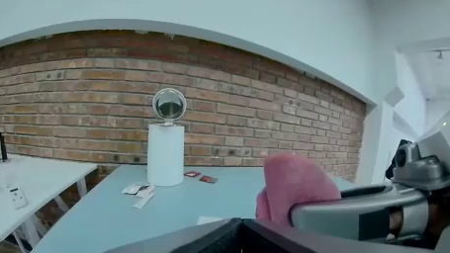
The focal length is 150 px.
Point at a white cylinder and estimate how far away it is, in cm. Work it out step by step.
Location: (163, 156)
Opposite edges: (148, 155), (183, 155)
Size in pixels = 183 - 148 = 35 px
Real size ~ 12.2 cm
Distance = focal length * real size / size in pixels = 150 * 12.2 / 35 = 52.3 cm
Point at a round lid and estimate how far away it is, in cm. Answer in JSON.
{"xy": [169, 105], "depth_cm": 55.2}
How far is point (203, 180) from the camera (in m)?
0.589
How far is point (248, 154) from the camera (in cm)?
87.4
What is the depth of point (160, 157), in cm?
47.3
